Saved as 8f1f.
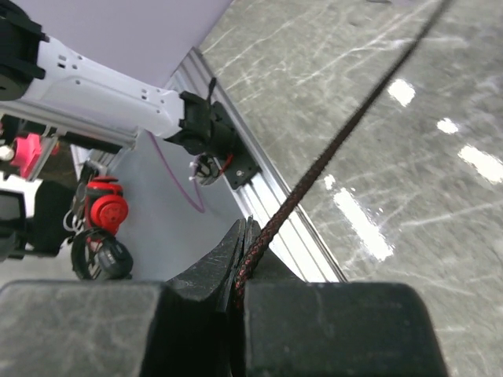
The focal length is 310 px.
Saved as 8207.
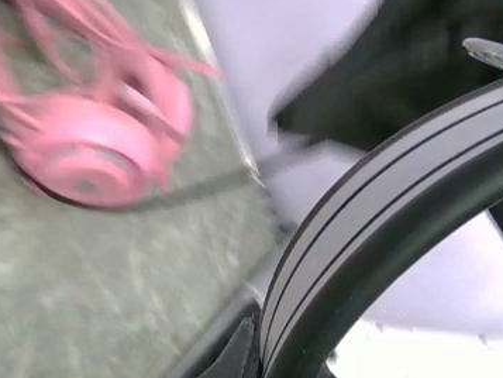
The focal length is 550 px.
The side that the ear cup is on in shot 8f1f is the left.
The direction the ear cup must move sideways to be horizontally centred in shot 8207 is right.
